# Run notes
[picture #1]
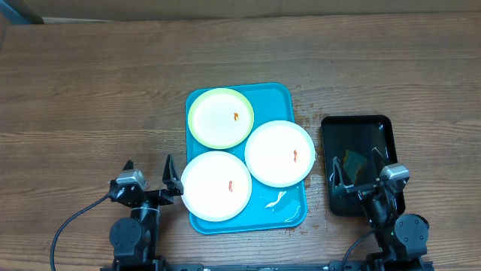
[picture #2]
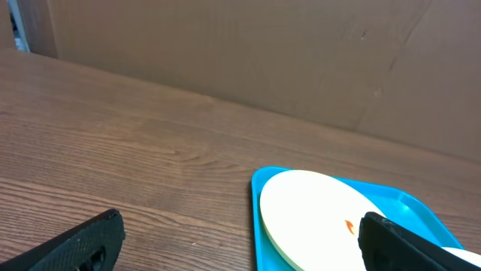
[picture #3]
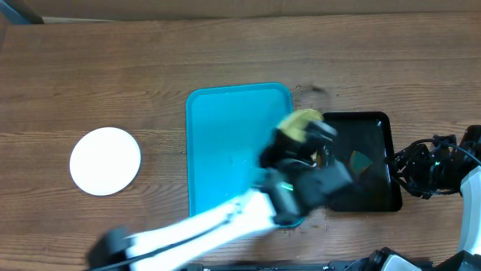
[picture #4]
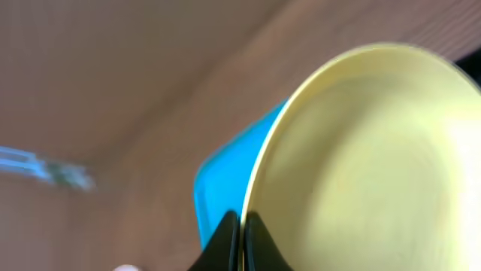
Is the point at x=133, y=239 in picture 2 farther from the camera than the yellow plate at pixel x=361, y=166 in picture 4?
Yes
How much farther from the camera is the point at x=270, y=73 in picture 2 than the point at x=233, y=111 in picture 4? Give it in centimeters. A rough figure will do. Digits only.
9
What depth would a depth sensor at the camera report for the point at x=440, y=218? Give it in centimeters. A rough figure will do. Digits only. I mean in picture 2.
41
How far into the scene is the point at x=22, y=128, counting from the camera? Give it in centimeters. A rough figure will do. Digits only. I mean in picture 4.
65
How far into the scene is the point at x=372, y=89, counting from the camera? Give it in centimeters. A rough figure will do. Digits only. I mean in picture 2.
58
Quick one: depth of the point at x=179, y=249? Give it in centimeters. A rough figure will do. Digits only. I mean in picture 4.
43
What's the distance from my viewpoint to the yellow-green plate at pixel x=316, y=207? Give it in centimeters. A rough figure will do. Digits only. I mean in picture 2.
35
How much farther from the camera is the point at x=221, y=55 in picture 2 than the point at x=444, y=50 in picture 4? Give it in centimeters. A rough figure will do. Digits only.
27
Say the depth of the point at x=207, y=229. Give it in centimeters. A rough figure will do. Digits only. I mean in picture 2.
28
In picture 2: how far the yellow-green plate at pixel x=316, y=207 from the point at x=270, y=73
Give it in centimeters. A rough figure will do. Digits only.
34
